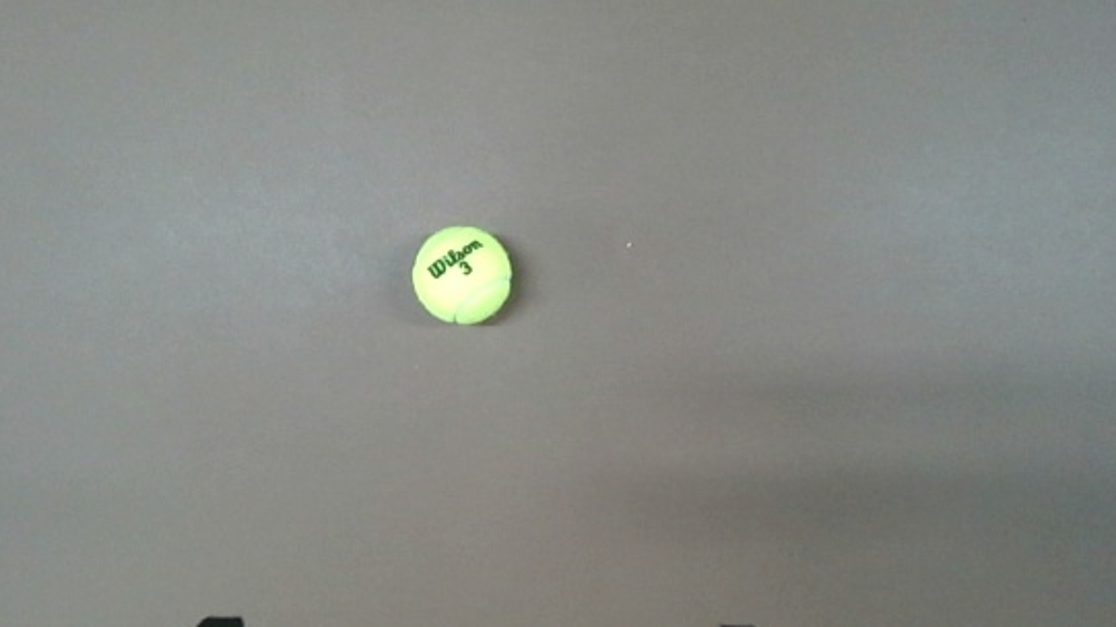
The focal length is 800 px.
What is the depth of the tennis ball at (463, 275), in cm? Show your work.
Actual span ≈ 6.6 cm
Endpoints: (413, 275), (510, 275)
Span in the image = 510 - 413 = 97 px
Distance from the camera = focal length * actual span / span in the image = 800 * 6.6 / 97 = 54.4 cm
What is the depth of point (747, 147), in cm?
58.2
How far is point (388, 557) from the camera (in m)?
0.621
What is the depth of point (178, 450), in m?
0.619
